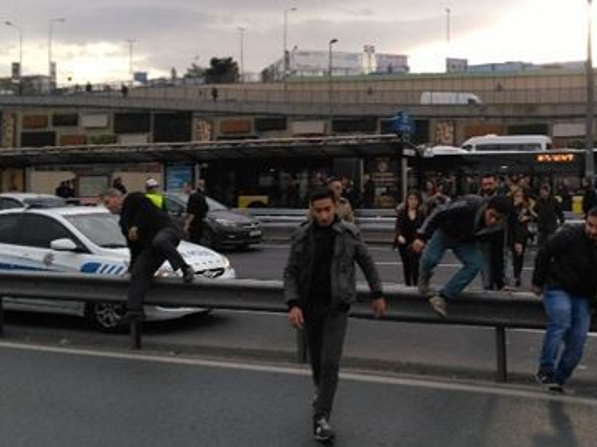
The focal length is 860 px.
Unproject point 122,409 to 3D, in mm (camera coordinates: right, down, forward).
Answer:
(-1298, 1380, 6624)

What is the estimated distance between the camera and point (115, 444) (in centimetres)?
578

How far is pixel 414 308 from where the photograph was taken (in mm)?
7906

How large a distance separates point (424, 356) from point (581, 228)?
7.09 ft

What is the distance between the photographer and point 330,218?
5757mm

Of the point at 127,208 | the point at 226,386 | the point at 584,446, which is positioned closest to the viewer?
the point at 584,446

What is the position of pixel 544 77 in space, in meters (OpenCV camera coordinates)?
(20.54, -12.23, 70.06)

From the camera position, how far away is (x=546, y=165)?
27.3 metres

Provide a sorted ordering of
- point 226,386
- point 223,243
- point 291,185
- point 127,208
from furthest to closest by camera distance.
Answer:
point 291,185, point 223,243, point 127,208, point 226,386

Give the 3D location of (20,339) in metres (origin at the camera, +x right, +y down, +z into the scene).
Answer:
(-2.97, 1.24, 9.67)

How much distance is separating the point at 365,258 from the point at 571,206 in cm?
2089

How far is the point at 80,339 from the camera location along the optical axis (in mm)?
9627

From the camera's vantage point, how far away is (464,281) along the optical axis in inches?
308

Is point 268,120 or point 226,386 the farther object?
point 268,120

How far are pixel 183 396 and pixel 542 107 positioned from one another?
5145cm

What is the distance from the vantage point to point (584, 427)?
5.80 m

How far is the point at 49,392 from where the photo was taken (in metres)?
7.20

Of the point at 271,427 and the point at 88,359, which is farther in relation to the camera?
the point at 88,359

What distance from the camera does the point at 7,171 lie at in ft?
116

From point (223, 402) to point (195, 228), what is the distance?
10.9 meters

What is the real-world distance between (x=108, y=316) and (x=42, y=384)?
2603mm

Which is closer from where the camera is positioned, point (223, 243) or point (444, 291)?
point (444, 291)

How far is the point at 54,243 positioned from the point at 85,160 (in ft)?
69.9
